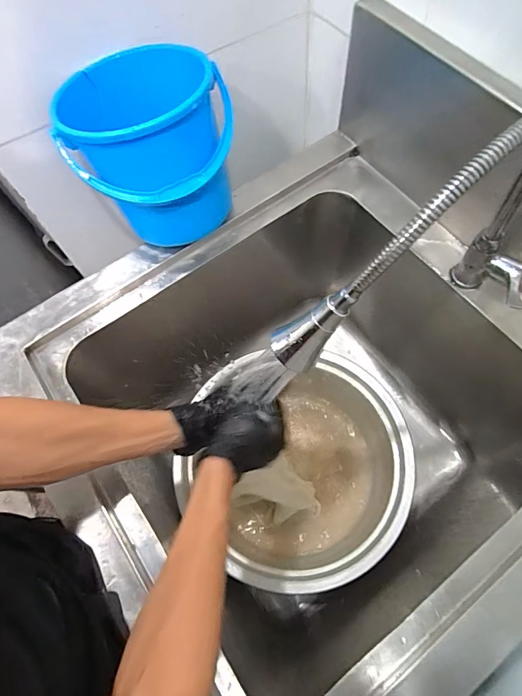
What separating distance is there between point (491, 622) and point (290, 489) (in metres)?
0.37

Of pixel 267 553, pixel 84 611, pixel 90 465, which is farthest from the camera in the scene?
pixel 267 553

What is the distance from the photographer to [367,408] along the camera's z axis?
79.3 cm

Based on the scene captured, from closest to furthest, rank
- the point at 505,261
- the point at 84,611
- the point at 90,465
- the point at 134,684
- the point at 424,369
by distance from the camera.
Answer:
the point at 134,684
the point at 84,611
the point at 90,465
the point at 505,261
the point at 424,369

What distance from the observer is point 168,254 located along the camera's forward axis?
0.57m

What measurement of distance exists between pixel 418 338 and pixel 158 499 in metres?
0.54

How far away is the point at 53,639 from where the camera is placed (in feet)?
0.94

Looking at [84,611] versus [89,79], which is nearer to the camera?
[84,611]

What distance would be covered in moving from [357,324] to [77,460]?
62.0cm

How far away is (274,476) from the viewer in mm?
703

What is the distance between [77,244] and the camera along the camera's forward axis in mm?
690

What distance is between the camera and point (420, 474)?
74.3 centimetres

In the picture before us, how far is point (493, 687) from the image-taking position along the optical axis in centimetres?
34.5

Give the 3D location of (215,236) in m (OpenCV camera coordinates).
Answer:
(-0.067, -0.166, 0.591)

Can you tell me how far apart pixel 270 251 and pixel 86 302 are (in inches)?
13.73

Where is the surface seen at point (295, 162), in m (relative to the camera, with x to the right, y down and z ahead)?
(0.057, -0.298, 0.636)

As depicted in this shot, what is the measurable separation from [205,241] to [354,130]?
306 millimetres

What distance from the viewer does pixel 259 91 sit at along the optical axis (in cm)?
65.8

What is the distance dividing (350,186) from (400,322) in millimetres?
277

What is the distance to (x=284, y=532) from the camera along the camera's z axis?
723 millimetres

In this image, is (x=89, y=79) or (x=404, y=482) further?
(x=404, y=482)

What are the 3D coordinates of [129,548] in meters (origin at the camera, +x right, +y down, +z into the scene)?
(-0.145, 0.222, 0.431)
